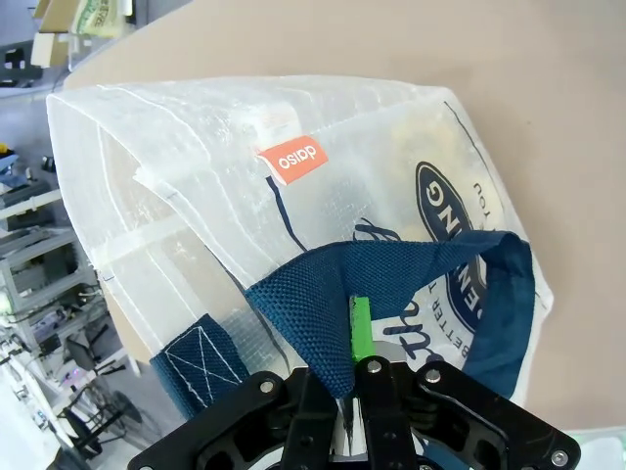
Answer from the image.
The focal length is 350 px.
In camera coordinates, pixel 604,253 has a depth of 11.3 in.
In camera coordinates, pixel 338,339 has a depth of 4.3 in.
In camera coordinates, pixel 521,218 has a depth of 12.5 in.
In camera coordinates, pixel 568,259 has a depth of 12.1 in.
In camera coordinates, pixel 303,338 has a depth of 4.1 in.
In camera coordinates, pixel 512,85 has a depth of 11.1 in.
